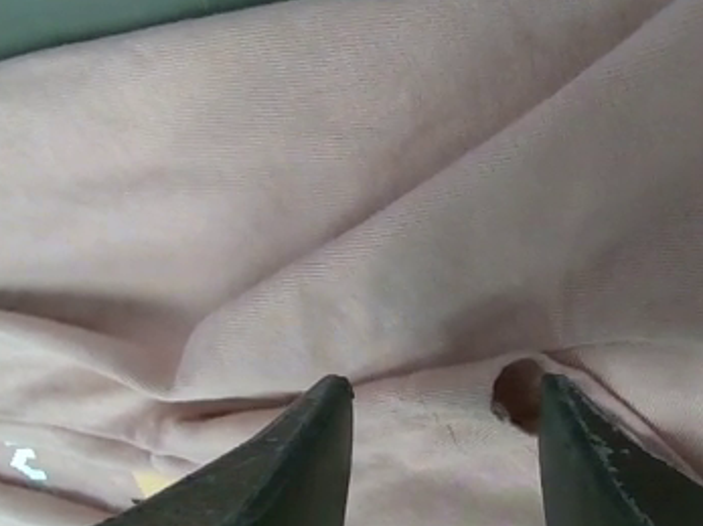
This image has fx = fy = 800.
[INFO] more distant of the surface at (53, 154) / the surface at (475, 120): surface at (53, 154)
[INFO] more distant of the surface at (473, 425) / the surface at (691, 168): surface at (473, 425)
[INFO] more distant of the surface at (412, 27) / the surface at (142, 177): surface at (142, 177)
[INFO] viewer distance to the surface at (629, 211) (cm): 13
